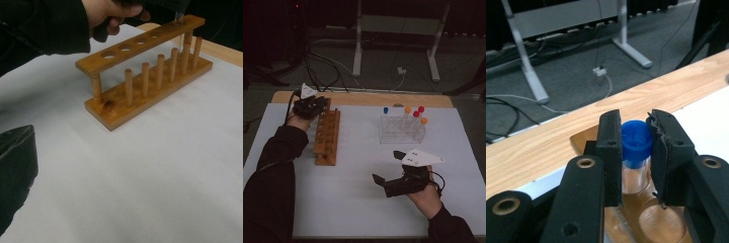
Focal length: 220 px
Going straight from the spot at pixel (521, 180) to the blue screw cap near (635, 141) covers 20.0 centimetres.
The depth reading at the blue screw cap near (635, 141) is 9.0 centimetres.
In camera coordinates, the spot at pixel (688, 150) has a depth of 7.3 centimetres.
